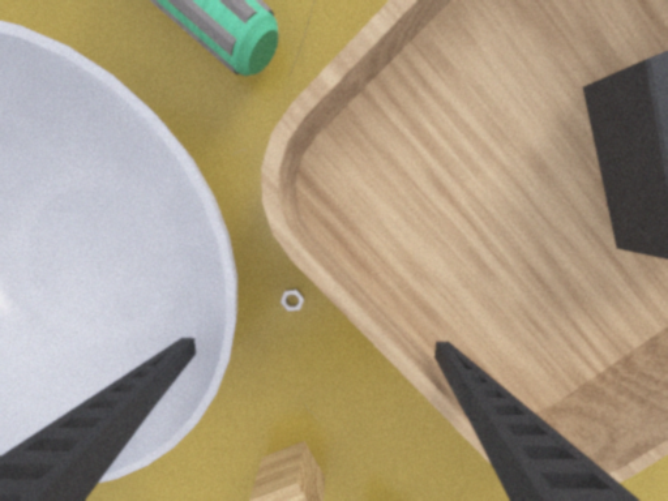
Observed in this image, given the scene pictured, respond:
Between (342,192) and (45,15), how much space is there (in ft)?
0.482

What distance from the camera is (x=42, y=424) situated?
134 millimetres

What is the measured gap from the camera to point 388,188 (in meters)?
0.133

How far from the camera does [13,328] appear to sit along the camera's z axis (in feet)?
0.478

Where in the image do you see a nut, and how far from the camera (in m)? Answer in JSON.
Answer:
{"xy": [287, 303], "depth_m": 0.145}

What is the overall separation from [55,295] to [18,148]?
0.069 metres

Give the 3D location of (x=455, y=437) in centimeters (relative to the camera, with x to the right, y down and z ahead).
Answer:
(6.5, 10.0, 15.9)

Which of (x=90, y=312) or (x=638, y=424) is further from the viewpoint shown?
(x=90, y=312)

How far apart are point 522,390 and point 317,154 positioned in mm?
152

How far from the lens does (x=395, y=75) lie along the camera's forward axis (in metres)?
0.124

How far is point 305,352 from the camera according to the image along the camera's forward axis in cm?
15.3

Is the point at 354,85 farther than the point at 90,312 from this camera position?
No

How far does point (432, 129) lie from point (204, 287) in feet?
0.400

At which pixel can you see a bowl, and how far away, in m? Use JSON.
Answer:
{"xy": [101, 249], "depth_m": 0.142}

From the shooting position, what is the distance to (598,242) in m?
0.134

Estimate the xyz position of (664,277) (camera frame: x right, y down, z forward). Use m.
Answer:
(0.150, 0.012, 0.135)

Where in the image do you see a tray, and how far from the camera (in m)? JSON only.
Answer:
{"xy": [483, 210], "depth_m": 0.133}

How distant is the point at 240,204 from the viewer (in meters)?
0.140

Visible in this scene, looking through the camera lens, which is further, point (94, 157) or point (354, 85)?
point (94, 157)

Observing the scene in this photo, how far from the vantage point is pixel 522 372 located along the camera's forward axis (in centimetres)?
14.7

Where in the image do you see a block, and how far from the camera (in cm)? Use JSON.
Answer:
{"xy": [288, 476], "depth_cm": 14.4}
